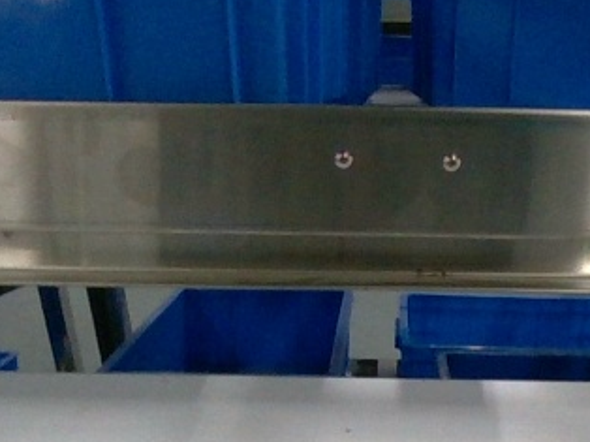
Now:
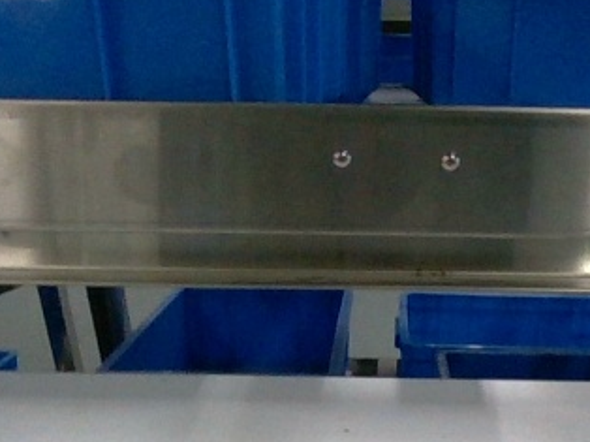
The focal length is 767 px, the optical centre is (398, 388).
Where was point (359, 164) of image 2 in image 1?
[361, 165]
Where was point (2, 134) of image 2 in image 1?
[5, 135]
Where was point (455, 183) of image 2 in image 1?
[456, 184]
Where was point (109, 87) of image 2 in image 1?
[112, 88]
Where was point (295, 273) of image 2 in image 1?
[296, 274]
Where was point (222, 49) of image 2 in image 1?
[223, 51]
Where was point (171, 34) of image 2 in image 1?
[173, 36]
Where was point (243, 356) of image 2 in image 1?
[243, 357]
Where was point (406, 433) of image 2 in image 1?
[407, 433]
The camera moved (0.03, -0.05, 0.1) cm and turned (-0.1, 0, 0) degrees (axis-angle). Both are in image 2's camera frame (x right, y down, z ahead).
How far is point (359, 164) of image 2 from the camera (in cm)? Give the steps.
In image 1: (361, 165)
Lens distortion: small
With the camera's turn undone = (361, 165) rotated by (0.1, 0, 0) degrees = (361, 164)
Shift in x = 361 - 359 = 2 px, too small to triangulate
Estimated depth ~ 40.0 cm
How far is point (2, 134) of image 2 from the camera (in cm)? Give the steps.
In image 1: (5, 135)
Lens distortion: small
With the camera's turn undone = (5, 135) rotated by (0.1, 0, 0) degrees = (5, 134)
Shift in x = 5 - 2 = 3 px, too small to triangulate
Estimated depth ~ 39.1 cm
